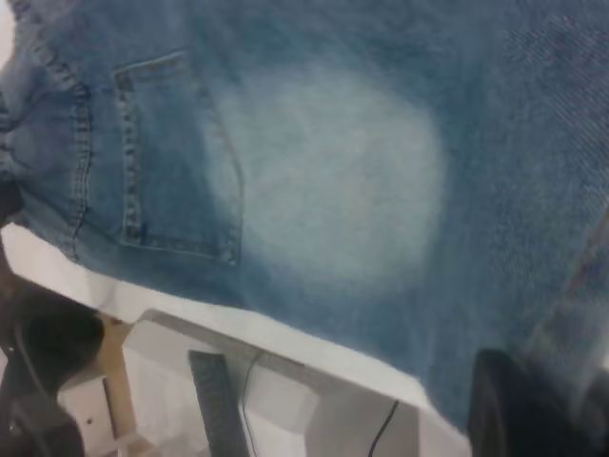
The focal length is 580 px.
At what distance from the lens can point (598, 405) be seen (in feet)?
0.345

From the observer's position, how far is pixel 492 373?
0.111m

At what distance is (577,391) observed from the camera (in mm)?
112

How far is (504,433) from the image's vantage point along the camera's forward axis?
9.2 centimetres
